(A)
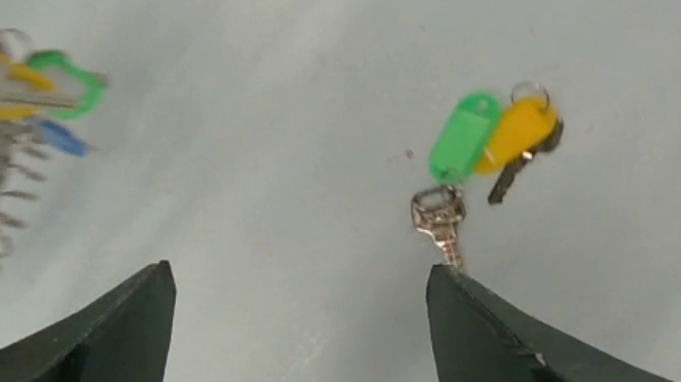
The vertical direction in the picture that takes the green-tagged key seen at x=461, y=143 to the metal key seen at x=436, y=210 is down.
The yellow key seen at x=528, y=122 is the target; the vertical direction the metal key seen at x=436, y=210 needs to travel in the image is up.
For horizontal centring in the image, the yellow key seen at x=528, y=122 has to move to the left.
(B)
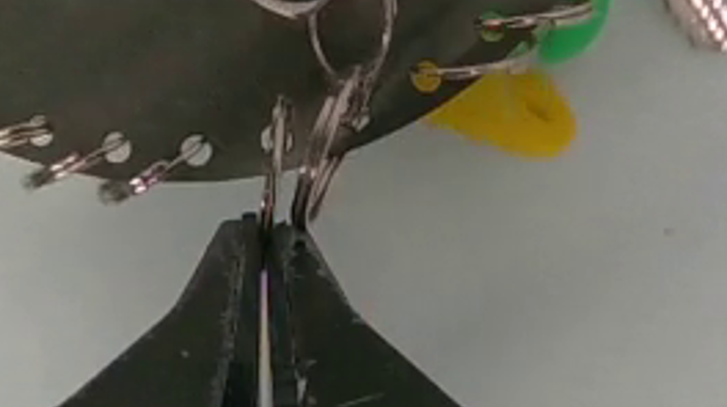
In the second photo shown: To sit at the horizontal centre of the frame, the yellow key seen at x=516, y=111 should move left.
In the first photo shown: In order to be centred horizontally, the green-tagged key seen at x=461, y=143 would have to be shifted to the left.
